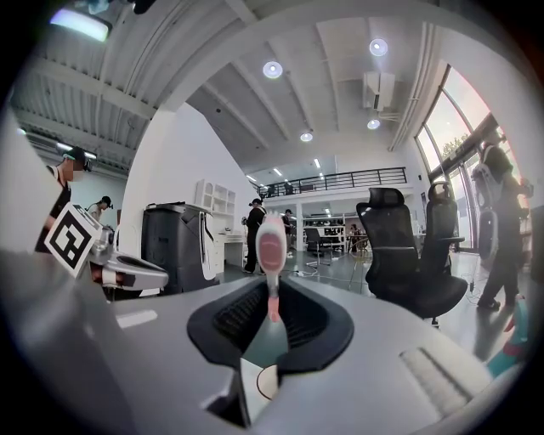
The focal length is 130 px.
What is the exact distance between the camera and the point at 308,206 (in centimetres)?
628.3

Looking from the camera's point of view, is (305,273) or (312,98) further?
(312,98)

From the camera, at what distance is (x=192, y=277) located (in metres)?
1.04

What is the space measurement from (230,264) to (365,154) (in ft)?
22.53

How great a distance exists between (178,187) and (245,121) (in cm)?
478.5

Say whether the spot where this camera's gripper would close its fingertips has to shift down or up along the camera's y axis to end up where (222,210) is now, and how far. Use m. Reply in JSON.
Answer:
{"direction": "up", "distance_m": 0.160}

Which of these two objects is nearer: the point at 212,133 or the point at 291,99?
the point at 212,133

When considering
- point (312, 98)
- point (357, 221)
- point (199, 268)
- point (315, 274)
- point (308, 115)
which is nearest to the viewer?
point (199, 268)

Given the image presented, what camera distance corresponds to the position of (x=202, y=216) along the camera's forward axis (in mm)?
1274

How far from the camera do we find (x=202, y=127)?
2551 mm

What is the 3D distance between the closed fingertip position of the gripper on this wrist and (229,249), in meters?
3.26

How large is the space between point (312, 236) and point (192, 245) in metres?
2.67

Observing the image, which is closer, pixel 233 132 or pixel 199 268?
pixel 199 268

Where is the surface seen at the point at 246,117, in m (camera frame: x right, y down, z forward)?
(-1.283, -4.455, 4.983)

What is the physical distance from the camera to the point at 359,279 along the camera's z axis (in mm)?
1785

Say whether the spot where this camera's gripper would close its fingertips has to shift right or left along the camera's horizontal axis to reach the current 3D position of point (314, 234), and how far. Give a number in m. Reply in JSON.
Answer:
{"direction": "right", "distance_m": 1.049}

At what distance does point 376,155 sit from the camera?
4.58 meters

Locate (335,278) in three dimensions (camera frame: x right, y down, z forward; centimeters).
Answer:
(108.8, 113.0, 202.0)

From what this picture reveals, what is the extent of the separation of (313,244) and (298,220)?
3.08 m

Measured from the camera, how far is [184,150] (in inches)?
84.16

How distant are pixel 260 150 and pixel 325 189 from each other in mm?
4128

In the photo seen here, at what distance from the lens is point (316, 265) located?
9.903ft

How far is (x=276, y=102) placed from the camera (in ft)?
14.44

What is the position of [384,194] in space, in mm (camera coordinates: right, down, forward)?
(857, -154, 809)

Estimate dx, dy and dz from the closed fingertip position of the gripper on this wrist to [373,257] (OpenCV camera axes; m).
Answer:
(0.660, 0.225, 0.590)

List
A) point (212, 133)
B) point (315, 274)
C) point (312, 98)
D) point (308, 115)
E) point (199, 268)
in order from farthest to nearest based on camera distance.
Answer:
point (308, 115) > point (312, 98) > point (212, 133) > point (315, 274) > point (199, 268)

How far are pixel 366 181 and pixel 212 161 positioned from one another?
5.84 m
